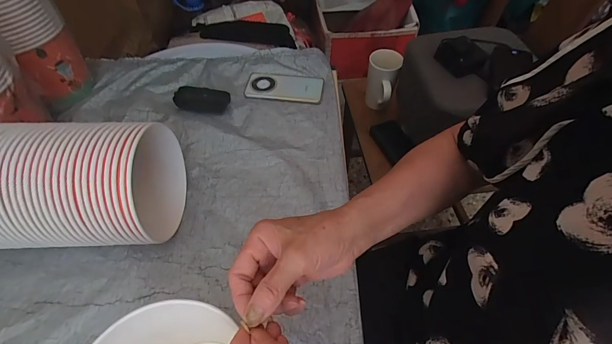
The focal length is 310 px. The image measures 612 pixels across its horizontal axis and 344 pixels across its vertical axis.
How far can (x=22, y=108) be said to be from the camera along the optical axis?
515 millimetres

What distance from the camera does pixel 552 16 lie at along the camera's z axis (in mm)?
685

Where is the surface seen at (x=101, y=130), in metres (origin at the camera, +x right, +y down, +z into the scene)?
(-0.249, -0.051, 0.378)

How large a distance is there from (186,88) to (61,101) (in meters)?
0.241

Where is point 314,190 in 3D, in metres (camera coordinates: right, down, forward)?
(0.015, 0.030, 0.518)

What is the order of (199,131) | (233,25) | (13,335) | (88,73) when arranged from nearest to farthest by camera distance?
(13,335), (199,131), (88,73), (233,25)

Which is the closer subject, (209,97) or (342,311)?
(342,311)

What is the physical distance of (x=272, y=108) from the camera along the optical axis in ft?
2.059

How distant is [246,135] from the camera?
0.580 m

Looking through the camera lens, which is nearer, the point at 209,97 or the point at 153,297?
the point at 153,297

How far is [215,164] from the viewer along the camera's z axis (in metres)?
0.550

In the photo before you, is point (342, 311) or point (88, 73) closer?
point (342, 311)

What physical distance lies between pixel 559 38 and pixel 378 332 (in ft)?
2.420

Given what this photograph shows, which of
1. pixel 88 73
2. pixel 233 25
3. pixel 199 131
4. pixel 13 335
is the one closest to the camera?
pixel 13 335

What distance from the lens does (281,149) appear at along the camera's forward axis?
1.844 feet

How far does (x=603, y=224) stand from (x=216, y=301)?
0.403 metres

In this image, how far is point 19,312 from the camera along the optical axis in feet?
1.331

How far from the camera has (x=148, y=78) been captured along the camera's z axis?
673 mm

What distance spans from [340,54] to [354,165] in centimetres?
45.3

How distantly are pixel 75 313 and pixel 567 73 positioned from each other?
596mm

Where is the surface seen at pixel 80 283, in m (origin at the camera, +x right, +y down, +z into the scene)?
(-0.310, 0.152, 0.427)

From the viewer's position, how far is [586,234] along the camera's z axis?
0.199 m

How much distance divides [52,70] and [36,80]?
3.2 centimetres
